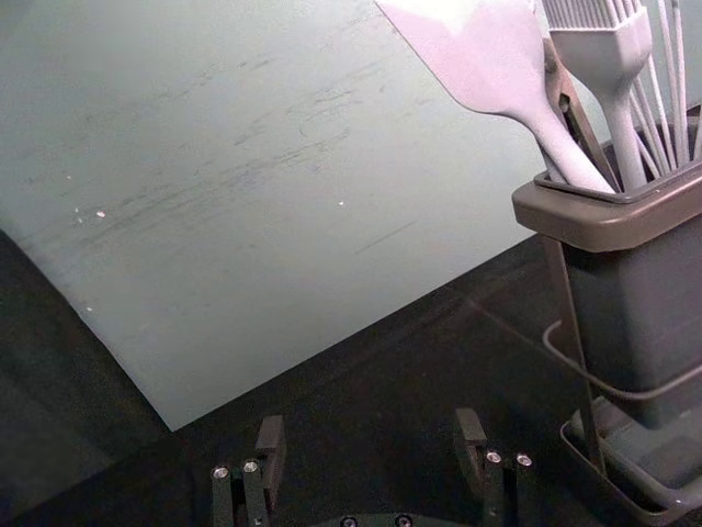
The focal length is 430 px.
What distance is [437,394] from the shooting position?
445 mm

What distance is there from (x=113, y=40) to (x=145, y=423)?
0.533 meters

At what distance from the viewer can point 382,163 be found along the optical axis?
0.702 meters

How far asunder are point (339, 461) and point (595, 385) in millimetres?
241

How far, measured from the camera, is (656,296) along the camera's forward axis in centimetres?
23.1

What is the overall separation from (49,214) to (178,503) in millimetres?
401

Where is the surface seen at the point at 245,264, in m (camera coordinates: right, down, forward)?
(-0.167, 0.011, 0.671)

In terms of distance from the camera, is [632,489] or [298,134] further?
[298,134]

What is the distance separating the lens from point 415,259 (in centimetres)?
77.2

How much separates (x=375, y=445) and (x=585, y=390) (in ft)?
0.659

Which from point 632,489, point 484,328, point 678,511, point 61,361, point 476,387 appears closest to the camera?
point 678,511

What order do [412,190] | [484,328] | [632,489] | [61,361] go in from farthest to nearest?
1. [412,190]
2. [61,361]
3. [484,328]
4. [632,489]

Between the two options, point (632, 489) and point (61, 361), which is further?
point (61, 361)

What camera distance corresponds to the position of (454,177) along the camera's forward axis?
75.5cm

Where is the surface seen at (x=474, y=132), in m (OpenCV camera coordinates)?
(0.210, -0.215, 0.744)

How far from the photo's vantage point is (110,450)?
0.613m

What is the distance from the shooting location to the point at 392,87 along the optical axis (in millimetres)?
675

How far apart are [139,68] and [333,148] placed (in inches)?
11.12

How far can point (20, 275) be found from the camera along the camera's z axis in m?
0.540

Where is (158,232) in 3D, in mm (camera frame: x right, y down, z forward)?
(-278, -35, 616)

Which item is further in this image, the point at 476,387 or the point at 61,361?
the point at 61,361

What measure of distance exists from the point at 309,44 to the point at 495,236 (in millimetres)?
470

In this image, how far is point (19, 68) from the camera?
514 mm
